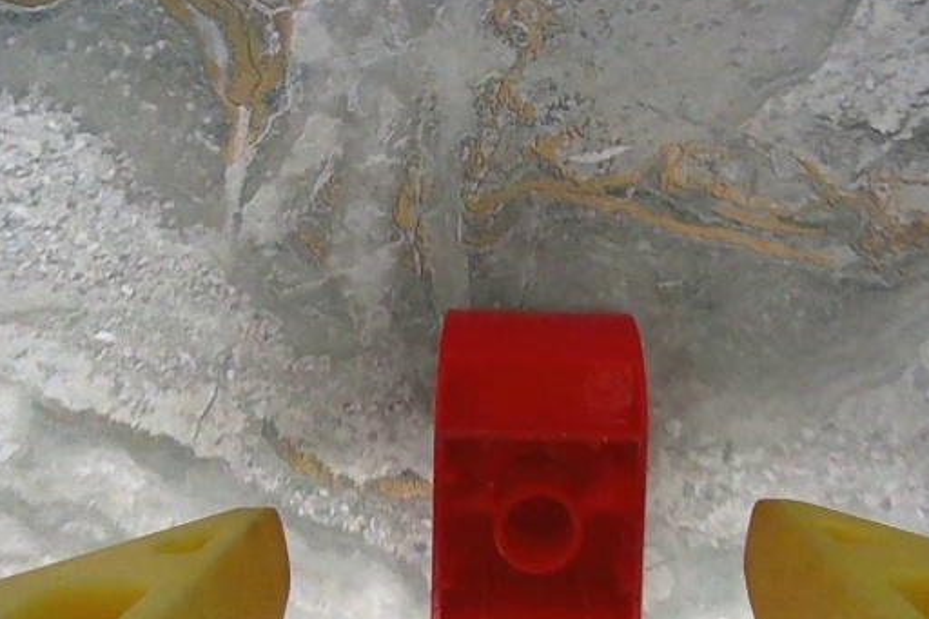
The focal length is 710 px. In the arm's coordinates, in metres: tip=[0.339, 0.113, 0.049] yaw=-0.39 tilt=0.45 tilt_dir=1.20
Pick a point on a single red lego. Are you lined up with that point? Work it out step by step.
Single red lego: pixel (539, 498)
Where the gripper would land: (518, 528)
Gap right in the image ~ 0.003 m
Gap up in the image ~ 0.003 m
Image right, in the arm's axes = (cos(yaw), sin(yaw)) = (cos(-0.39), sin(-0.39)) = (0.925, -0.380)
Image up, in the arm's axes = (-sin(yaw), cos(yaw)) = (0.380, 0.925)
Move = gap right * image right + gap up * image up = 0.003 * (0.925, -0.380) + 0.003 * (0.380, 0.925) = (0.004, 0.002) m
Goal = tip + move = (0.339, 0.113) + (0.004, 0.002) = (0.343, 0.115) m
Distance to move = sqrt(0.004**2 + 0.002**2) = 0.004 m
Lined up (within 0.02 m)? 0.004 < 0.02, so yes
